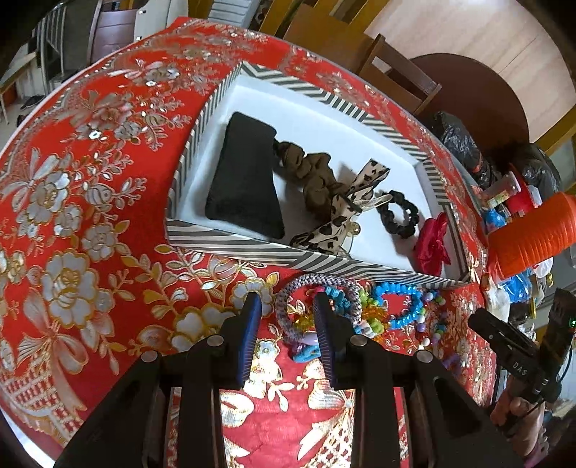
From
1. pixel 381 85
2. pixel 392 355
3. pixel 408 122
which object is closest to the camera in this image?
pixel 392 355

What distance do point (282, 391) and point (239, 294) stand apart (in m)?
0.07

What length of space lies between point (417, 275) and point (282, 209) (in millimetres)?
124

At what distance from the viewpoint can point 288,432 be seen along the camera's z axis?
107 millimetres

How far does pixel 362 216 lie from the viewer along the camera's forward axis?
0.689 feet

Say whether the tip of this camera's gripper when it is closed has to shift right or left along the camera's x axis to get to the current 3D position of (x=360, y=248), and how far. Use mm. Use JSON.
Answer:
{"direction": "right", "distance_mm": 65}

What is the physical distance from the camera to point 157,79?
180 millimetres

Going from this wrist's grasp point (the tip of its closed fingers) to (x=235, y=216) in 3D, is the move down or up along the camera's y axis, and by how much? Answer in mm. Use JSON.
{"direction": "up", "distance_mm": 49}

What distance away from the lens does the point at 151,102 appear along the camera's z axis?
6.45 inches

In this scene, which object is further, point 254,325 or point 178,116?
point 178,116

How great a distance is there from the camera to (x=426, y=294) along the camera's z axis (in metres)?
0.20

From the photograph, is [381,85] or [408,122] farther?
[381,85]

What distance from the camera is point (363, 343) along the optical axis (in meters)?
0.07

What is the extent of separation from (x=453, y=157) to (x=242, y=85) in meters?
0.75

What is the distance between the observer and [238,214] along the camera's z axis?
0.12 m

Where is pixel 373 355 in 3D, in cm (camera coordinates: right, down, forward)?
(3.0, 4.1, 6.7)

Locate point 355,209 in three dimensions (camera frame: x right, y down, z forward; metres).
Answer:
(0.035, -0.017, 0.112)

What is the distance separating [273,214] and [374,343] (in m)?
0.09

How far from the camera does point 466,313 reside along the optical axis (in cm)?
24.7

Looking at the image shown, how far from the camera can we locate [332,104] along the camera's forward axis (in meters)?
0.25

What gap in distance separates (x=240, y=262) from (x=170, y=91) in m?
0.21

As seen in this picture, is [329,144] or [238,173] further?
[329,144]

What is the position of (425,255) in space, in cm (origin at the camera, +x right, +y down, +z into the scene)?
(14.1, 1.4, 19.7)

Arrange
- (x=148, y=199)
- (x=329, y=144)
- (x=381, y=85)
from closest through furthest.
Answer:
(x=148, y=199) < (x=329, y=144) < (x=381, y=85)

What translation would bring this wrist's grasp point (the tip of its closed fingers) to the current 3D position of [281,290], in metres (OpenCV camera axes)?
(-0.004, -0.003, 0.014)

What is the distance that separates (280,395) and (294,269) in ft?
0.28

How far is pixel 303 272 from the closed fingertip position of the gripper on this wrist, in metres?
0.03
